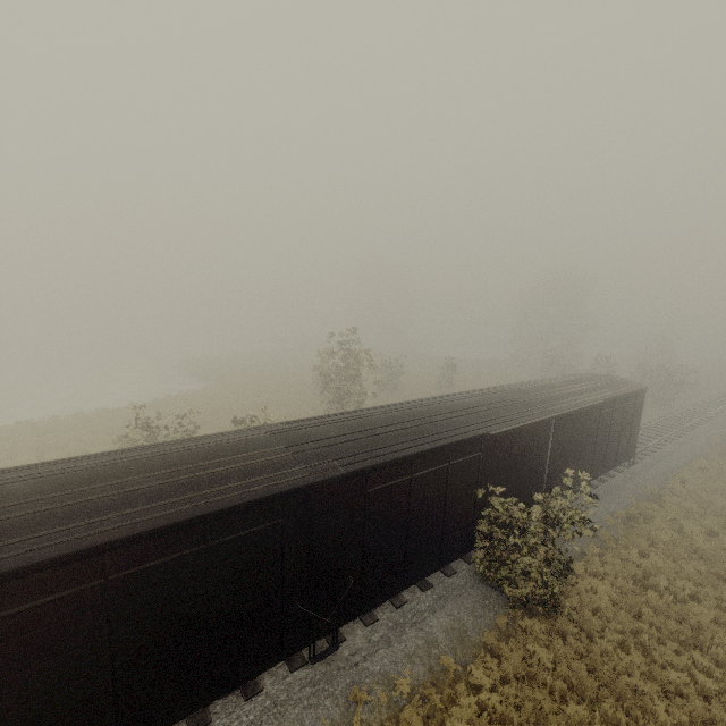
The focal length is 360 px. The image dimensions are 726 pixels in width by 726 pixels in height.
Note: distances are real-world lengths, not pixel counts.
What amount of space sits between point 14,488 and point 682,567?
18.9 m

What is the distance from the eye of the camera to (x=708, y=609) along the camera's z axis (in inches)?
430

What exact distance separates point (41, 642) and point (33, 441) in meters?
20.3

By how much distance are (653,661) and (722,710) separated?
61.6 inches

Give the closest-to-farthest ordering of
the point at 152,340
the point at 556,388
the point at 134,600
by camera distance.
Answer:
the point at 134,600 < the point at 556,388 < the point at 152,340

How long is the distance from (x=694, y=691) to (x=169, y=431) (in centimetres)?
1832

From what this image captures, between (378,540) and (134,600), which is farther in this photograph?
(378,540)

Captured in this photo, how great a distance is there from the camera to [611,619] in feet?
34.4

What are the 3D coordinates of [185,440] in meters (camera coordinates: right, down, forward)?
(-4.03, 1.77, 8.25)

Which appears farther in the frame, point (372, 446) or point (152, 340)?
point (152, 340)

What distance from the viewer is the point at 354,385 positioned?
23.6 m

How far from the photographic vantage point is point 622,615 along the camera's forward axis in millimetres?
10242

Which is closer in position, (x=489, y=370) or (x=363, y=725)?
(x=363, y=725)

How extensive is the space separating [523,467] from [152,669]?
1049 cm

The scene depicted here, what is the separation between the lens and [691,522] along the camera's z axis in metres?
15.2

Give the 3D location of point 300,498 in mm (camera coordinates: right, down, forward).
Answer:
(-1182, 2544, 6812)

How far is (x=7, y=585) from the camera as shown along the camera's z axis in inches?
176

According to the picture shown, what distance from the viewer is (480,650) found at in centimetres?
928

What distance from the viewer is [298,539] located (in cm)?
695

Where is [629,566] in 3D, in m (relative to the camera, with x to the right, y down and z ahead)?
(9.17, 7.02, 12.51)

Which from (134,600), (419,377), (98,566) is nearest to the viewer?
(98,566)
